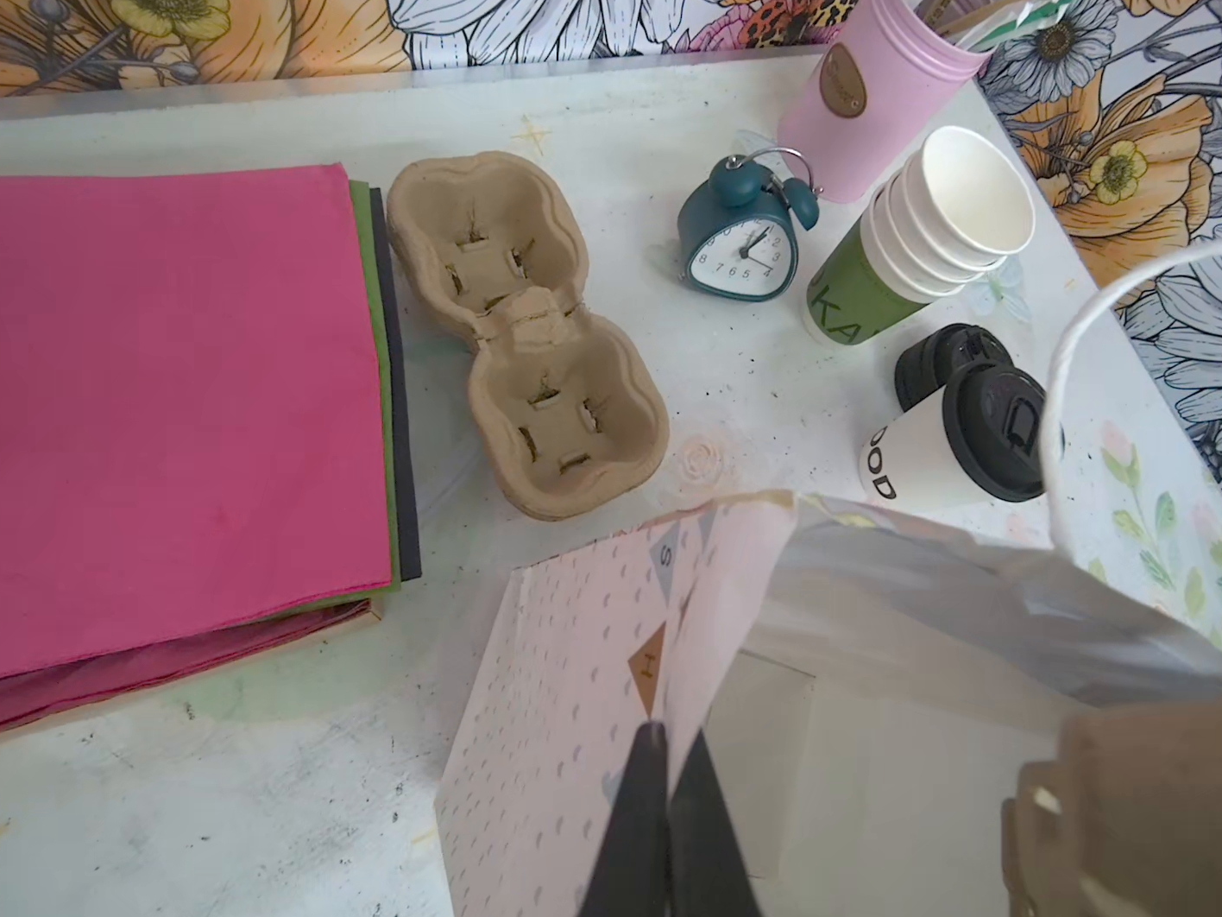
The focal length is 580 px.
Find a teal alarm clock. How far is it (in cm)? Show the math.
Location: (740, 249)
Edge pixels: (691, 195), (797, 240)
Size in the image = √((797 − 691)² + (240 − 195)²) = 115 px
Physical size ≈ 8.1 cm
Distance = focal length × physical size / size in the image = 580 × 8.1 / 115 = 40.9 cm
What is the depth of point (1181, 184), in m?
0.65
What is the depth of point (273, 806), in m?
0.28
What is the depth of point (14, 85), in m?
0.34
